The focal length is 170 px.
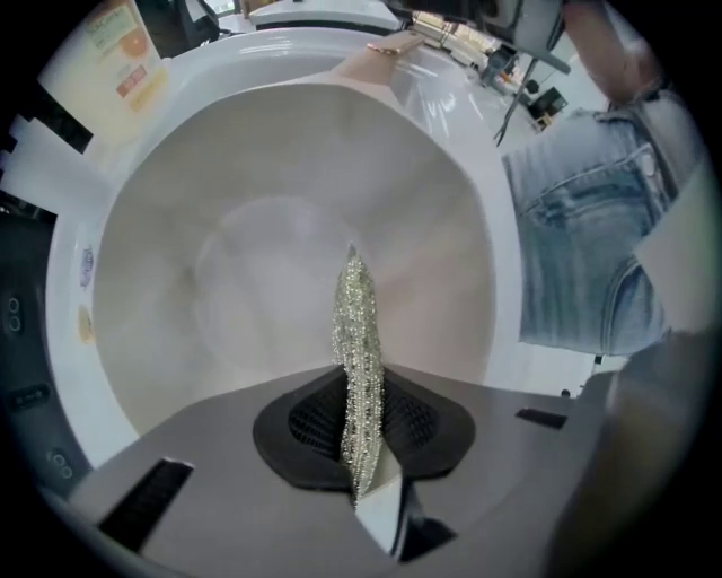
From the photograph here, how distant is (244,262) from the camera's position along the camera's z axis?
158 mm

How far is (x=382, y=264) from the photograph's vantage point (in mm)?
182

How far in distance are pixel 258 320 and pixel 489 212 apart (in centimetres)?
30.4

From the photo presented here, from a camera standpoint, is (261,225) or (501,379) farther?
(501,379)

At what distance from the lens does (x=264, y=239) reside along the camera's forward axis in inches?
6.32

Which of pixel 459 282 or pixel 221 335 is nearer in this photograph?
pixel 221 335

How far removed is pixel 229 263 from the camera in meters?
0.154

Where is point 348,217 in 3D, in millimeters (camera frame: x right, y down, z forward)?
(-12, -72, 176)

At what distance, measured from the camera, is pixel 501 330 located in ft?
0.651

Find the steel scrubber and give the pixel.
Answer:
[359,340]

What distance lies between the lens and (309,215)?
0.168 m

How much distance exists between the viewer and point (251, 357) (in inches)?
6.24

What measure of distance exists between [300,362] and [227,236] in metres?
0.157

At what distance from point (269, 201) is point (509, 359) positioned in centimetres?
39.5

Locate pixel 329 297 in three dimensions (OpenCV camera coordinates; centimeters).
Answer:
(-3.0, 1.4, 17.3)

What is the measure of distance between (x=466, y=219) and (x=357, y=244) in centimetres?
13.8

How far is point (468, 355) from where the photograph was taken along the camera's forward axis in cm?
18.8
